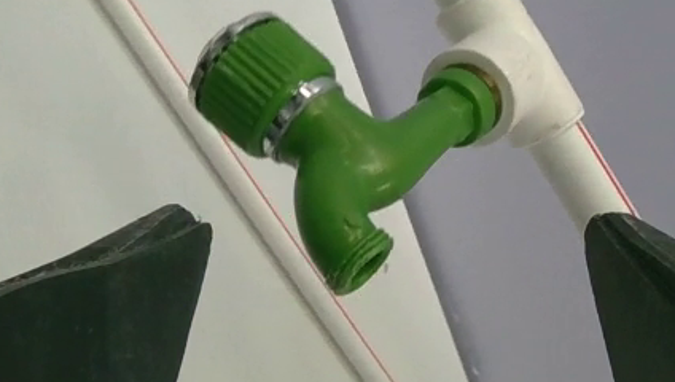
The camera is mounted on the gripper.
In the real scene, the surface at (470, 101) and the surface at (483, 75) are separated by 1.2 centimeters, point to point.
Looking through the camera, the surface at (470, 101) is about 22.5 centimeters away.
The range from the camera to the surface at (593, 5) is 64.6 centimeters.
